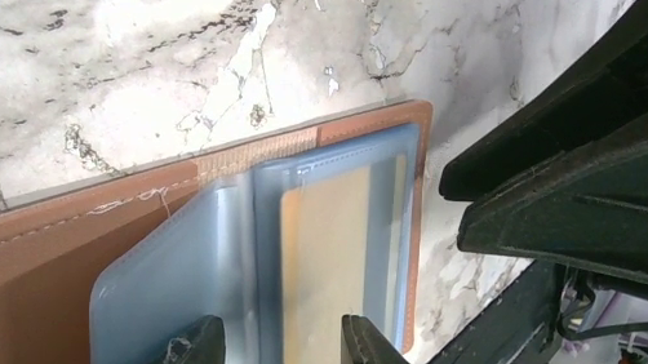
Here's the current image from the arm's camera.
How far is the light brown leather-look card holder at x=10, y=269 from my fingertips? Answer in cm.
6.8
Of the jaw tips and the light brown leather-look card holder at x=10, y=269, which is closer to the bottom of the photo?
the jaw tips
